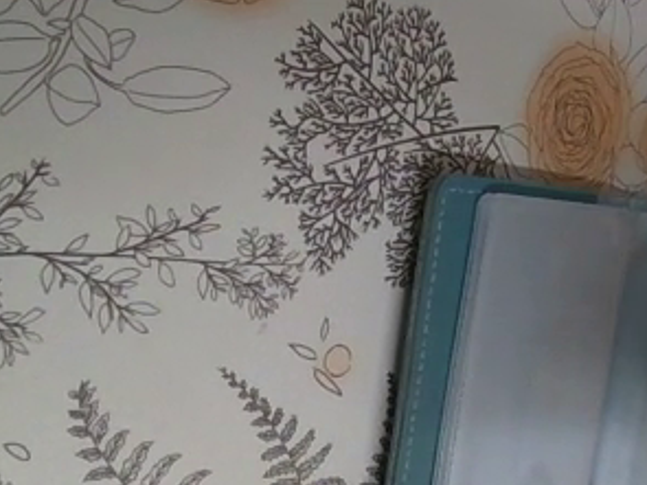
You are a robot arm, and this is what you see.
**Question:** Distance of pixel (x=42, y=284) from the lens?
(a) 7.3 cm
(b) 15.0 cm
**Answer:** (b)

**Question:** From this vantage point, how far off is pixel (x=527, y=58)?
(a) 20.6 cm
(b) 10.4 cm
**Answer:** (a)

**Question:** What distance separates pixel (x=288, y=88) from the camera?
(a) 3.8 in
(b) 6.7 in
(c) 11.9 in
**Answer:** (b)

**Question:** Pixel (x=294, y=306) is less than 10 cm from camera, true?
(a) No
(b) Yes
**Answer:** (a)

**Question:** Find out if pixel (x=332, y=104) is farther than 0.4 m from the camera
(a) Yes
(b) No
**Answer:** (b)

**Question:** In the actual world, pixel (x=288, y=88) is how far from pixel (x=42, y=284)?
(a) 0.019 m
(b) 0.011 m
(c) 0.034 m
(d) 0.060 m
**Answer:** (d)

